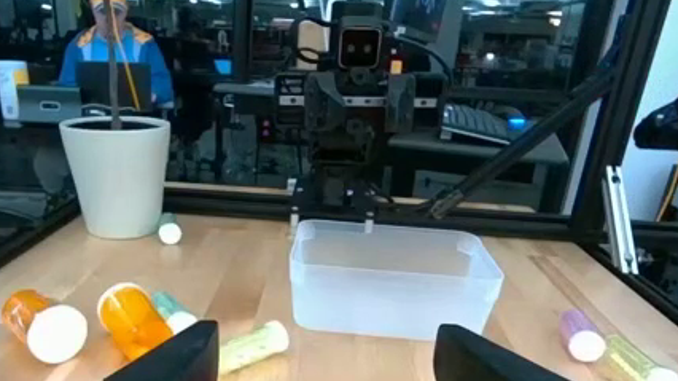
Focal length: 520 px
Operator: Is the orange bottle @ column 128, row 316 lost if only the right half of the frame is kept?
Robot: yes
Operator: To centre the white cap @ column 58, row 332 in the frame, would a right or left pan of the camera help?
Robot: left
